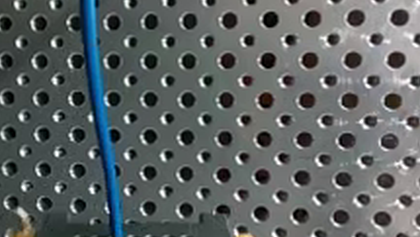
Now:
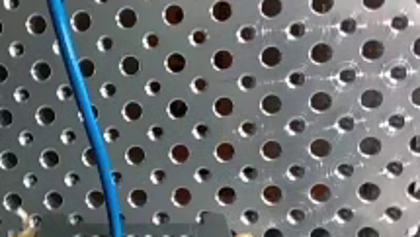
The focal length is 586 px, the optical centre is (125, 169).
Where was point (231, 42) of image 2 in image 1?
[274, 86]
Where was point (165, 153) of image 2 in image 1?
[210, 174]
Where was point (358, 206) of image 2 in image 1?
[372, 231]
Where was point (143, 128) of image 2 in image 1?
[194, 151]
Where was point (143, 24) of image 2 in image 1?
[200, 68]
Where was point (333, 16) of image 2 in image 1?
[361, 71]
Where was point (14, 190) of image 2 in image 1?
[80, 196]
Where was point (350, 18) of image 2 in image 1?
[375, 74]
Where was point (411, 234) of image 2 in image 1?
out of view
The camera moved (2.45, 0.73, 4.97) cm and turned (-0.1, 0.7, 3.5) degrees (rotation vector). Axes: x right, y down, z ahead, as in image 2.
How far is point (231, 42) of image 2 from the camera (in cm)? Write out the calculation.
Same point in image 1: (274, 86)
Lens distortion: small
With the camera's turn undone = (274, 86) rotated by (0.1, -0.7, -3.5) degrees = (261, 77)
Shift in y = 77 - 42 = 35 px
Pixels from centre = 77 - 169 = -92 px
Depth = (focal length * move down - pixels from centre * move ahead) / shift = (586 * 0.73 - (-92) * 4.97) / 35 = (427.78 - (-457.24)) / 35 = 885.02 / 35 = 25.3 cm
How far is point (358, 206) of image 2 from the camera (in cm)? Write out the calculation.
Same point in image 1: (372, 231)
Lens distortion: small
With the camera's turn undone = (372, 231) rotated by (0.1, -0.7, -3.5) degrees = (367, 215)
Shift in x = 367 - 358 = 9 px, too small to triangulate
Depth by eye: about 25.8 cm
